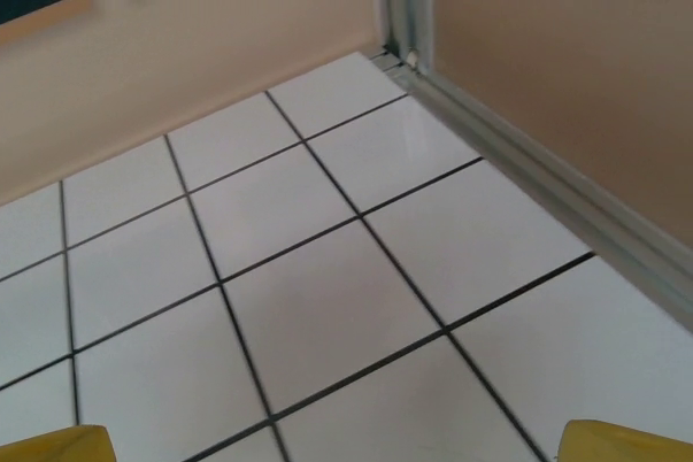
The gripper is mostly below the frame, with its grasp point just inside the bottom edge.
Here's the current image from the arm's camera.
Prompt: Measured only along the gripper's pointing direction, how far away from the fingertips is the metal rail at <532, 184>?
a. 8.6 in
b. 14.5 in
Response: a

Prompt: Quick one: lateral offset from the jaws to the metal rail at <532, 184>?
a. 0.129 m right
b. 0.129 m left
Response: a

